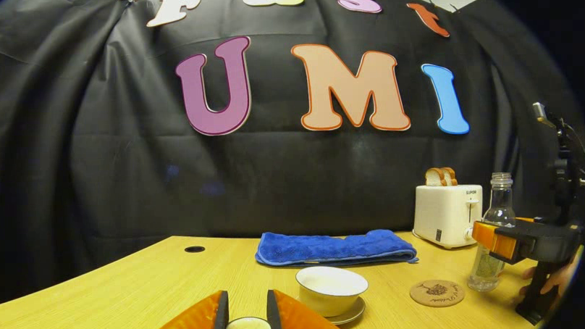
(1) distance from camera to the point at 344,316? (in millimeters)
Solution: 202 mm
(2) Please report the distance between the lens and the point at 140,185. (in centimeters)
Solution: 59.2 cm
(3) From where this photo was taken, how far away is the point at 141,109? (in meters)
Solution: 0.617 m
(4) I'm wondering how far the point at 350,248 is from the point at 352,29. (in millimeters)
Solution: 790 mm
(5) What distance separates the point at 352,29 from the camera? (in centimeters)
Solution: 68.6 cm
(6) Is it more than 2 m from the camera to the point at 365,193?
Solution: no
